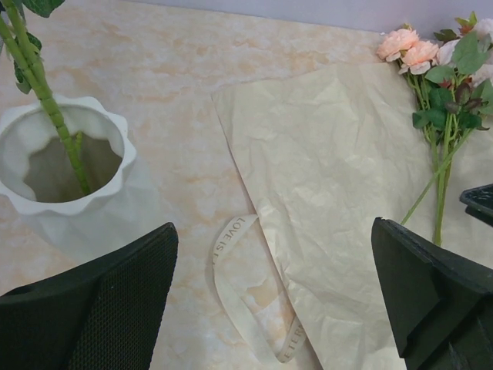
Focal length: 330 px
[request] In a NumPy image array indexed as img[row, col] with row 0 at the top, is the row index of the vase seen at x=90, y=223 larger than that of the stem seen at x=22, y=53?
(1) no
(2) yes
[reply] 2
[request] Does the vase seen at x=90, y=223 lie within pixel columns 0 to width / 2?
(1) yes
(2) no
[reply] 1
